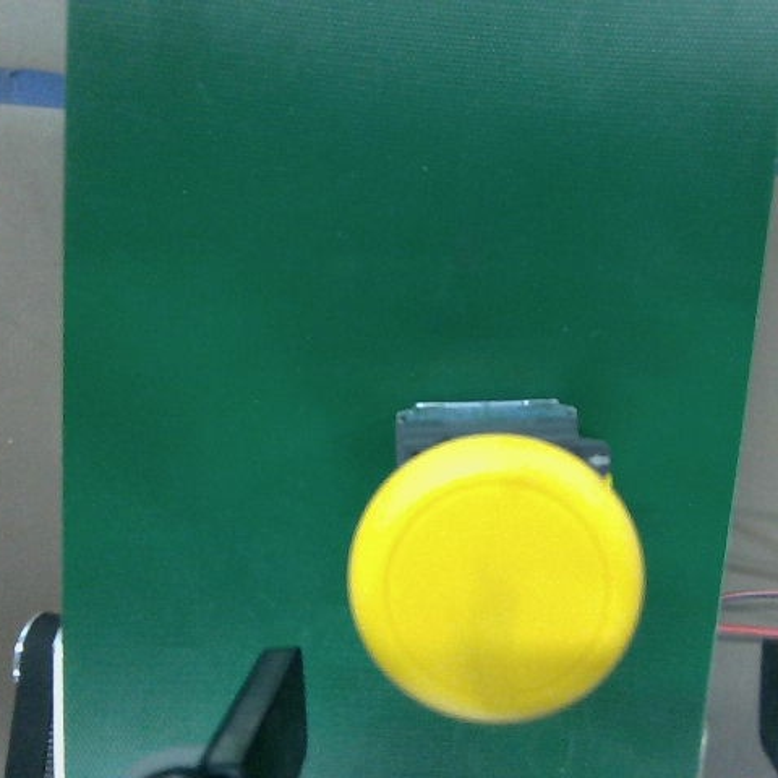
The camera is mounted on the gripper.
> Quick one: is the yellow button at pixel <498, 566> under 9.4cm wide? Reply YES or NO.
YES
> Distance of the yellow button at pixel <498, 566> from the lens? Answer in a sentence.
The camera sees the yellow button at pixel <498, 566> at a depth of 12.7cm.
